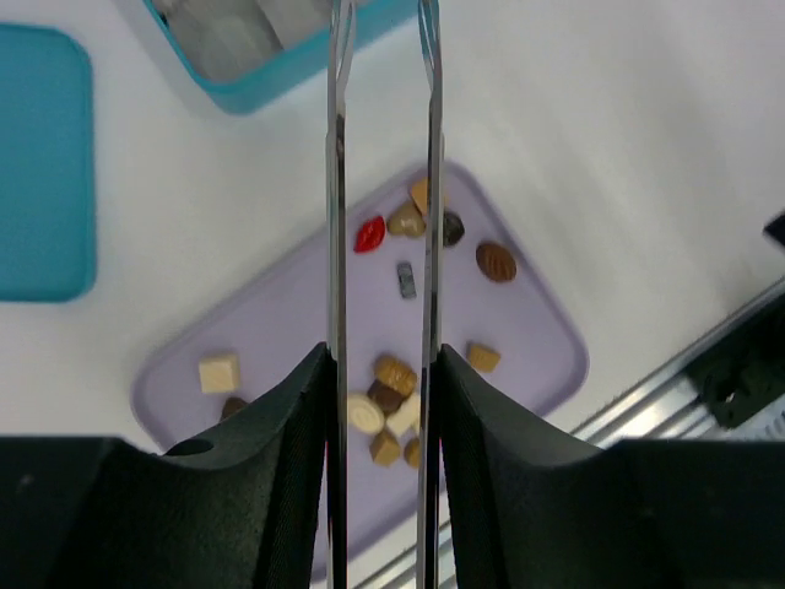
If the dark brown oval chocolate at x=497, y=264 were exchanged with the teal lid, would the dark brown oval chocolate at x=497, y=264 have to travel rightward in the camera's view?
No.
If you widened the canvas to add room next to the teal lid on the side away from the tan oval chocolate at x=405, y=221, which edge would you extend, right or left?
Left.
